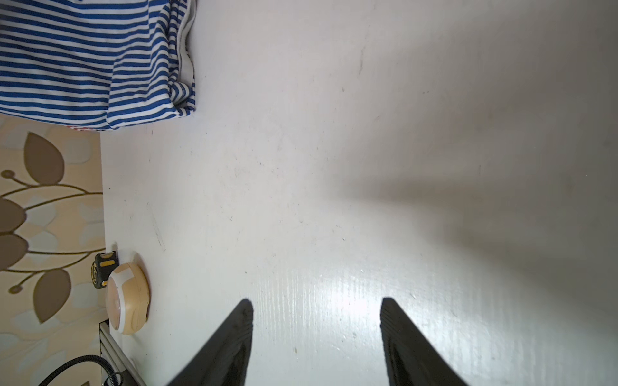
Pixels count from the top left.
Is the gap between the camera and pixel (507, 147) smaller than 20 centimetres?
Yes
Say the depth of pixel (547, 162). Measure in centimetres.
Around 9.5 centimetres
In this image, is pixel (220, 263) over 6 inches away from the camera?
Yes
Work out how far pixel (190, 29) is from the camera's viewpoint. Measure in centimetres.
Around 26.1 centimetres
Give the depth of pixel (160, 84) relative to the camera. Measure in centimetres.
Around 24.5 centimetres
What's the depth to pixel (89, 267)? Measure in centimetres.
Around 56.3 centimetres
